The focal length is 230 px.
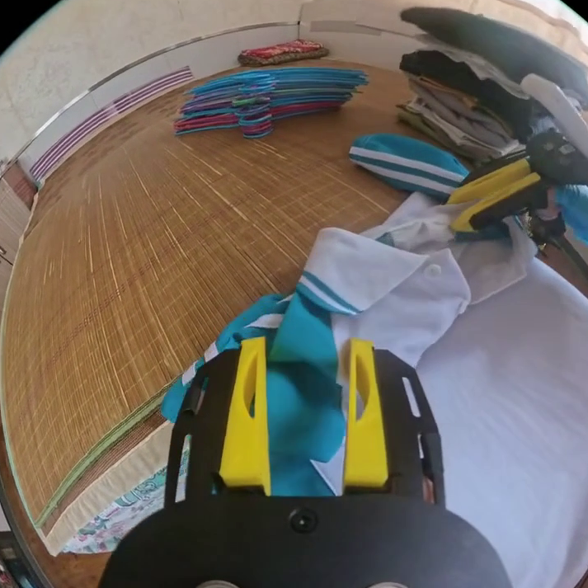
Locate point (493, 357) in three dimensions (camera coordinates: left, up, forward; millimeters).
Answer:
(-209, -57, 181)

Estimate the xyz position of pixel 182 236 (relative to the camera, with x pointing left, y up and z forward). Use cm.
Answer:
(16.8, 9.2, 33.3)

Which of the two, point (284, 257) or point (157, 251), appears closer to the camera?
point (284, 257)

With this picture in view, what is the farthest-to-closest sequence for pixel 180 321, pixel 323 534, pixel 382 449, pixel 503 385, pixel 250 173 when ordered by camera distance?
pixel 250 173, pixel 180 321, pixel 503 385, pixel 382 449, pixel 323 534

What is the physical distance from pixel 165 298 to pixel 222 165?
0.987 ft

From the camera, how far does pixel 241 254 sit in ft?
0.98

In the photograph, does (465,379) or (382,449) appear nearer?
(382,449)

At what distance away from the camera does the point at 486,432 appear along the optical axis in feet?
0.46

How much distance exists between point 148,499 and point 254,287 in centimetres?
31.4

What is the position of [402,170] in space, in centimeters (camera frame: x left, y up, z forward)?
(-16.2, 20.0, 31.7)

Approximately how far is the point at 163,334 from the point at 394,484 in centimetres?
27.9

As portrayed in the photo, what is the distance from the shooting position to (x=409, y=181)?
1.037 ft

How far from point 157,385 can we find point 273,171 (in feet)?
1.22

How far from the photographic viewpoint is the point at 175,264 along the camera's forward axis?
307 mm

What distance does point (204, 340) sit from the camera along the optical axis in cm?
24.4

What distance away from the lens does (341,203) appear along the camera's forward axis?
330mm

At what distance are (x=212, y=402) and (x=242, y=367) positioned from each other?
20 millimetres

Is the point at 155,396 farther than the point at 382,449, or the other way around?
the point at 155,396

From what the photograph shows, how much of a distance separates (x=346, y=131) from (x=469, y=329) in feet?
1.64

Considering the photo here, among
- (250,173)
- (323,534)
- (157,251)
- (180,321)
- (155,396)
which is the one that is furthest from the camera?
(250,173)

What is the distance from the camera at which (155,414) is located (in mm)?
206

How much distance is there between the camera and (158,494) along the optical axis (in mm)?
192

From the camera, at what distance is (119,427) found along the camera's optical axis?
198 millimetres
